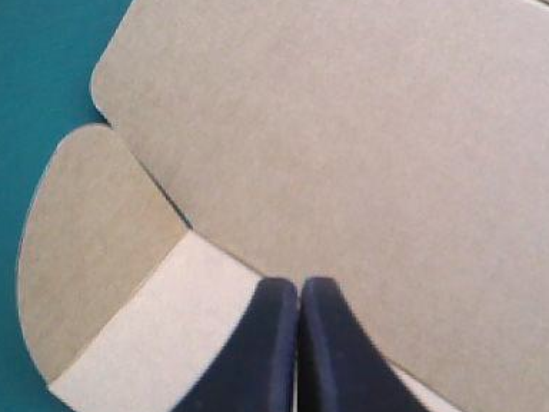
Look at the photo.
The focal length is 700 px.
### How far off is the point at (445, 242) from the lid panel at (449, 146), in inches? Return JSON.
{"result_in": 1.8}

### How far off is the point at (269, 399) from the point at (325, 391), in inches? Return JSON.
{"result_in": 0.3}

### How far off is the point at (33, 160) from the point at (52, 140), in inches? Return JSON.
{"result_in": 0.6}

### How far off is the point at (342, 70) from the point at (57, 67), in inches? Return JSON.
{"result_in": 6.8}

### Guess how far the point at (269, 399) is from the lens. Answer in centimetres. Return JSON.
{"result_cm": 8.3}

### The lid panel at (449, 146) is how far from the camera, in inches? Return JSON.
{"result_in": 13.6}

